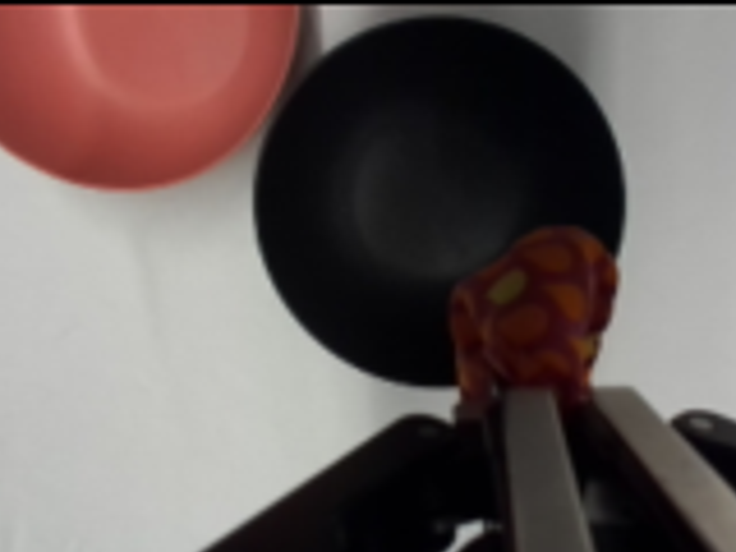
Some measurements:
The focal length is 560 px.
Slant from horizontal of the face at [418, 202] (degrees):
1
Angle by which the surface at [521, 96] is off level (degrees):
63
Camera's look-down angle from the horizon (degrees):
76
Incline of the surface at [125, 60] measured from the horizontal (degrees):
1
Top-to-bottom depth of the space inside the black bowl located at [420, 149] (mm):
55
